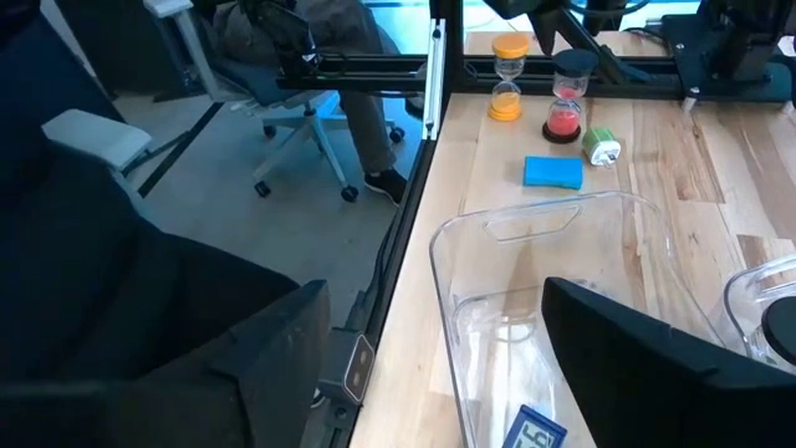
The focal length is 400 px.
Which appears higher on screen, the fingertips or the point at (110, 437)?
the fingertips

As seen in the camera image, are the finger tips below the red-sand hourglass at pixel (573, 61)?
yes

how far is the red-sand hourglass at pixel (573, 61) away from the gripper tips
41.7 centimetres

